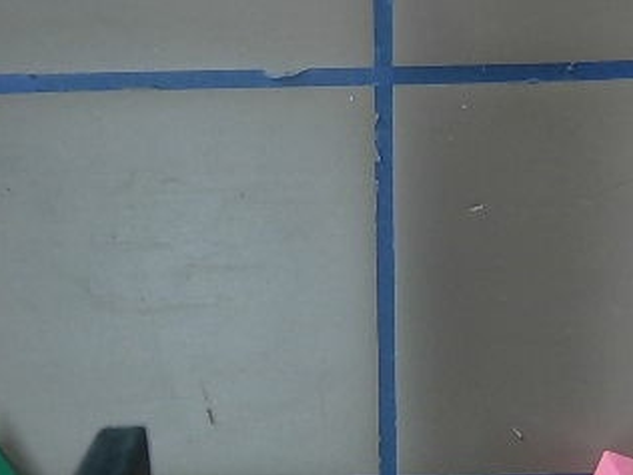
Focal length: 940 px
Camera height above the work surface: 504 millimeters
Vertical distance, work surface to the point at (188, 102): 0 millimeters
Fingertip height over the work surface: 356 millimeters
